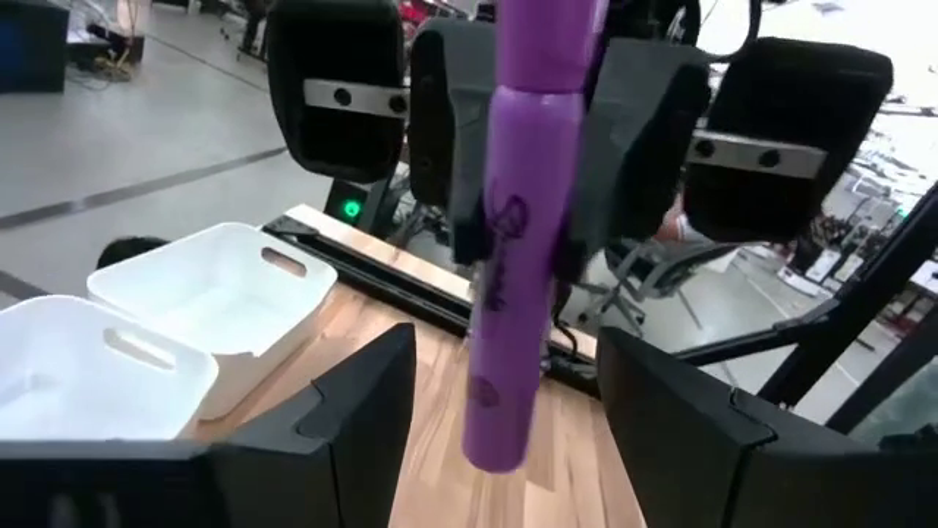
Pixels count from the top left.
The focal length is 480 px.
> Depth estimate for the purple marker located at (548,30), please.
roughly 7.6 cm
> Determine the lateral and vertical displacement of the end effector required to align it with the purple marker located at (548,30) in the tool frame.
right by 0.2 cm, then up by 6.5 cm
